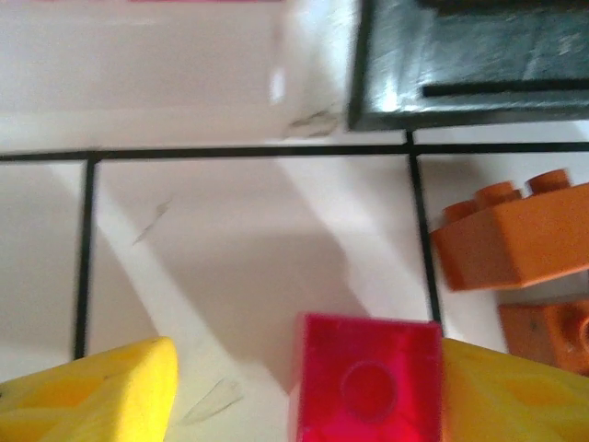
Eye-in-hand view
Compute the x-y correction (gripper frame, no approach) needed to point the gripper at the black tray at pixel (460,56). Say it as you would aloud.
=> Right: thirty-six millimetres, then up: seventy millimetres.
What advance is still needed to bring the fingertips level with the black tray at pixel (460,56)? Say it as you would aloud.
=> Twenty-one millimetres.
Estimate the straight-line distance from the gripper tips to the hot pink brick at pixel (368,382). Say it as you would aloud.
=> Twenty millimetres.
